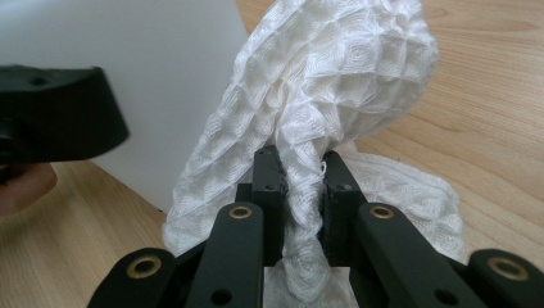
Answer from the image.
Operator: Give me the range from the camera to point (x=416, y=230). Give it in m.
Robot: Along the camera's viewing axis, point (x=416, y=230) is 0.063 m out.
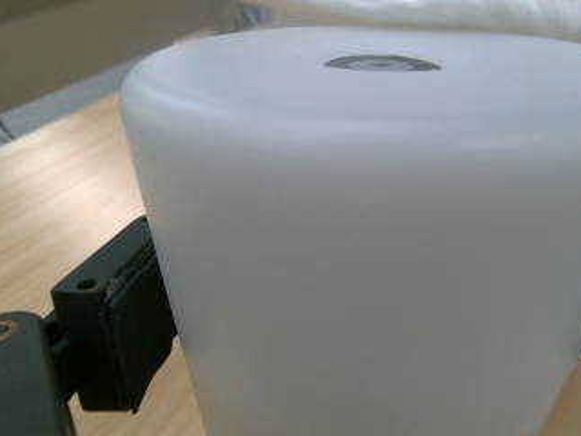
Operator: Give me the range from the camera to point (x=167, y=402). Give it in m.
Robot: Along the camera's viewing axis, point (x=167, y=402) is 0.181 m out.
